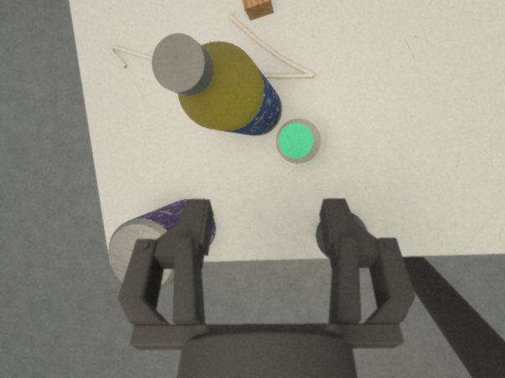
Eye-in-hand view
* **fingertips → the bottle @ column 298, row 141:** 12.7 cm
